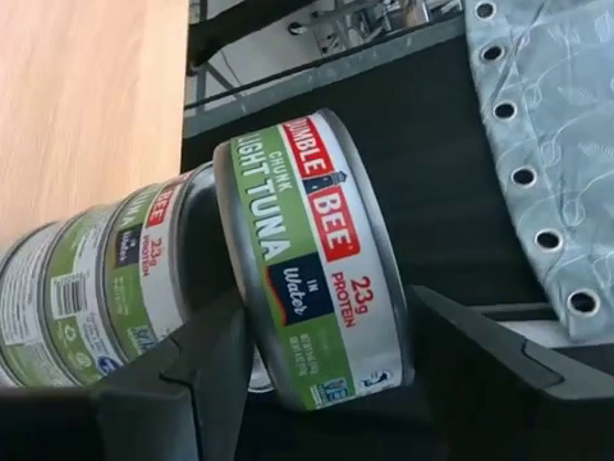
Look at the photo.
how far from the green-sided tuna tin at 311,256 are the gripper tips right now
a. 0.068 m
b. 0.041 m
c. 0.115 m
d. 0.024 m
d

